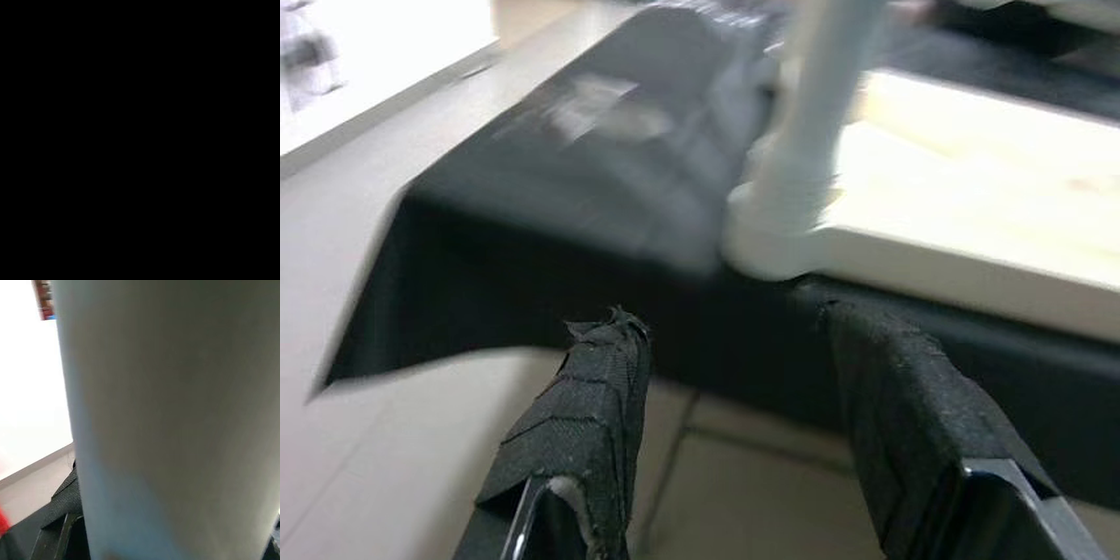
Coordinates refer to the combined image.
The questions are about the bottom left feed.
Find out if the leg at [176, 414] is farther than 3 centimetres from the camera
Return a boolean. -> True
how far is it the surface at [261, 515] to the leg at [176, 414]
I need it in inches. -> 1.4 inches.
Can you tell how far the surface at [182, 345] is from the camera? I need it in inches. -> 1.8 inches.
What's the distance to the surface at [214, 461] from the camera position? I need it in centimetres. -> 5.2 centimetres.
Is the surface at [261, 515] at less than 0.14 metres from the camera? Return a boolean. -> True
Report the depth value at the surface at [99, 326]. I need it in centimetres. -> 4.9 centimetres.
